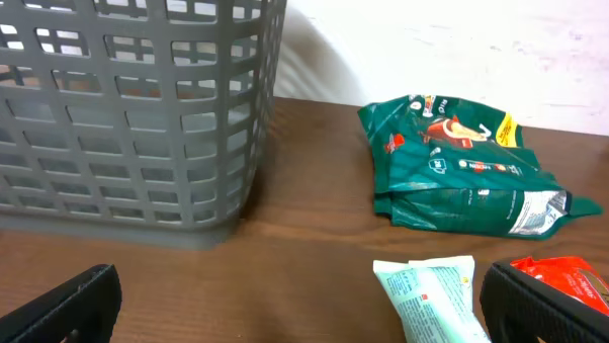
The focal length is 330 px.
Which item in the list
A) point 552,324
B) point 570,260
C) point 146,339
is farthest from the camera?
point 570,260

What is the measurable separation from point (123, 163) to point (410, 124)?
324 mm

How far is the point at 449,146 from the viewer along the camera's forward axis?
0.366 meters

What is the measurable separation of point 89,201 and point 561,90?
72.2 cm

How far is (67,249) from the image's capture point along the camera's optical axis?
29.3cm

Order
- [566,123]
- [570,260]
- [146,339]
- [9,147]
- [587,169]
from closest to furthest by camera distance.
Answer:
[9,147], [146,339], [570,260], [587,169], [566,123]

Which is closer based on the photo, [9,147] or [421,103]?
[9,147]

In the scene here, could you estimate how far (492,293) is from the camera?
0.088 metres

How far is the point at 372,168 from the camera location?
0.448 metres

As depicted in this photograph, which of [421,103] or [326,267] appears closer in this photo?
[326,267]

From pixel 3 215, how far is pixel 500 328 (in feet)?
1.217

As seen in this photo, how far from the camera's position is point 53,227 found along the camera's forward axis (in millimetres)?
296

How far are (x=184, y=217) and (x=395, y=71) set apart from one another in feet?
1.506

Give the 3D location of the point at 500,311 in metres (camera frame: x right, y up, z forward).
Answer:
(0.052, -0.037, 0.086)

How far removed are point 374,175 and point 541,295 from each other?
367 millimetres

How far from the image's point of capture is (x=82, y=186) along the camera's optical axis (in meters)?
0.255

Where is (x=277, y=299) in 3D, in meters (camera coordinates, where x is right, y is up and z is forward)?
(-0.022, -0.107, 0.273)

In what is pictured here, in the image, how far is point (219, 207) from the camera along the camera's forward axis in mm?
271

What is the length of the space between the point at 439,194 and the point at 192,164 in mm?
237

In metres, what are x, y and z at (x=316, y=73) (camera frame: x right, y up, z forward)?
(0.021, 0.177, 0.593)

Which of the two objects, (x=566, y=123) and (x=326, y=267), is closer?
(x=326, y=267)

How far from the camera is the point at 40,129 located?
198mm

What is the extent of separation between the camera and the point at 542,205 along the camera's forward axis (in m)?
0.328
